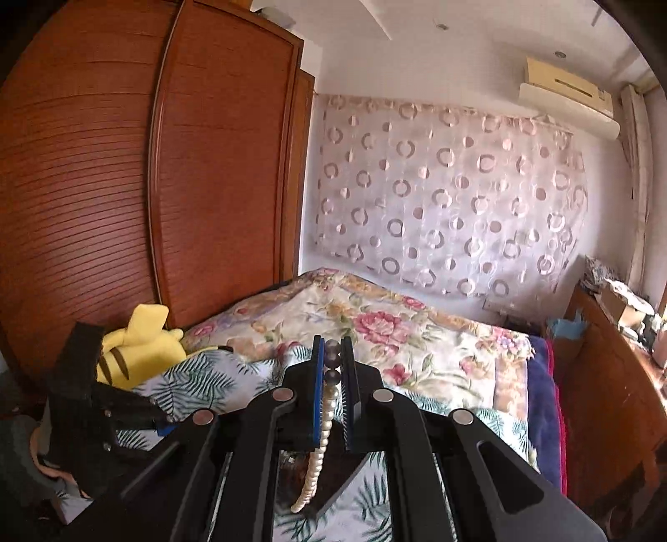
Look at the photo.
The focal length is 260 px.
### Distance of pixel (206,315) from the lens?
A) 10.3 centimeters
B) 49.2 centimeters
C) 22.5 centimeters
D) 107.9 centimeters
D

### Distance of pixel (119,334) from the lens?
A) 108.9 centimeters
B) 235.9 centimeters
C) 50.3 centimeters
C

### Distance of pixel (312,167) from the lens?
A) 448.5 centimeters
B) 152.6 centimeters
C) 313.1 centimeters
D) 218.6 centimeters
D

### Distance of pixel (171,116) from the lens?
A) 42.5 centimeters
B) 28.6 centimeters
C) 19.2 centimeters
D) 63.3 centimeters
D

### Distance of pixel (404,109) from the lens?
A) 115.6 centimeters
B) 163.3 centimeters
B

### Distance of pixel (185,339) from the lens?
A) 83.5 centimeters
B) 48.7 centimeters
A

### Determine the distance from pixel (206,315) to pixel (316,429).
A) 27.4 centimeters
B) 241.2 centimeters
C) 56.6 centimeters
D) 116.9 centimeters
D

